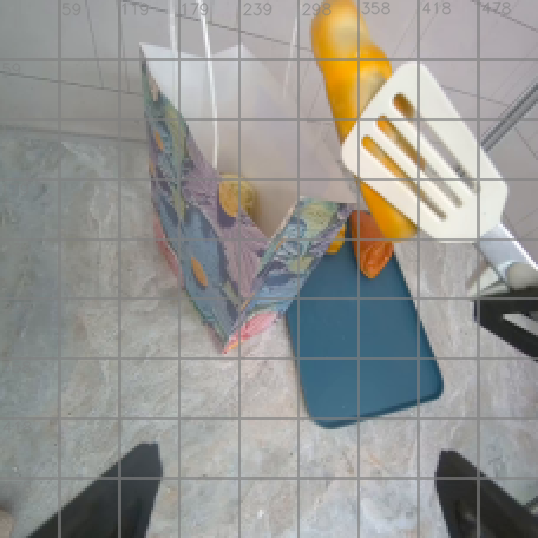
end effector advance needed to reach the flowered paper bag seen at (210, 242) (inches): 8.9
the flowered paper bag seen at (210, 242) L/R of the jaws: left
